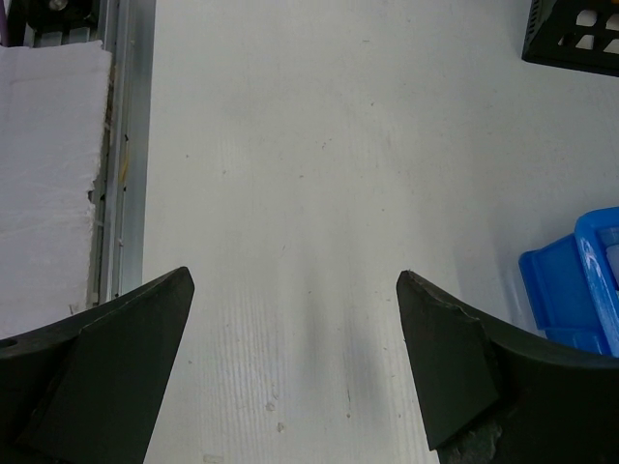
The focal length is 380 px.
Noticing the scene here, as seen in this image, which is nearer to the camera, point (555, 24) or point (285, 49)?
point (555, 24)

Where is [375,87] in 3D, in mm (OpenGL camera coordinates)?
(58, 131, -330)

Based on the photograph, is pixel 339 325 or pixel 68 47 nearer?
pixel 339 325

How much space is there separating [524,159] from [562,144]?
0.110 ft

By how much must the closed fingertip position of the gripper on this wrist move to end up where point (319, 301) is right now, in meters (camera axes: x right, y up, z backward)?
(0.014, -0.031, -0.135)

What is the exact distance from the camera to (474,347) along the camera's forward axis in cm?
8.2

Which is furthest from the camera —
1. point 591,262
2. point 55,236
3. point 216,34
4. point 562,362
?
point 216,34

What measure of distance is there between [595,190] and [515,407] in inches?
11.64

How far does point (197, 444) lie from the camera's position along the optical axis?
264mm

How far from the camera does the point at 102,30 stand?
37.8cm

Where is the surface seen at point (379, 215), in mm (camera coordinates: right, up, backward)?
(55, 18, -298)

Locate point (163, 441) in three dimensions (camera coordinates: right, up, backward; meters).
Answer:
(-0.104, -0.145, -0.266)

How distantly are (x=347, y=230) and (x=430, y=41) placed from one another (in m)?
0.19

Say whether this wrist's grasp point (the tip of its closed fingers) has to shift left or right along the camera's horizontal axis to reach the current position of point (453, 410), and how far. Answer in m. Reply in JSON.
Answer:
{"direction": "right", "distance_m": 0.042}

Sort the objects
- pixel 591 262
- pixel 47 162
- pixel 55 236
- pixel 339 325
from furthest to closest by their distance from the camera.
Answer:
pixel 47 162
pixel 55 236
pixel 339 325
pixel 591 262

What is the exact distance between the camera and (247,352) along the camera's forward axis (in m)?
0.28

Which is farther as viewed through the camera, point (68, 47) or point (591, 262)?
point (68, 47)

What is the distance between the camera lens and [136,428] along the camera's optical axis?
10.4cm

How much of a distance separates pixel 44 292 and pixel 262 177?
19.9 centimetres

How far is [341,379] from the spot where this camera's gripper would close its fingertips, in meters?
0.15

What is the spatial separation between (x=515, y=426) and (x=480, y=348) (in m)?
0.02

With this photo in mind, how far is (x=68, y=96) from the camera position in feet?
1.17

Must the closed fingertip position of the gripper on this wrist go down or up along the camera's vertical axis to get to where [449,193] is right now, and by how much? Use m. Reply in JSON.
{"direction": "up", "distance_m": 0.051}

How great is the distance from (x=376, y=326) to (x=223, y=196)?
15.9 centimetres

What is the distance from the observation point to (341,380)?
267 mm

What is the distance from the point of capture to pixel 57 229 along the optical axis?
0.32m

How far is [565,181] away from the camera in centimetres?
29.3
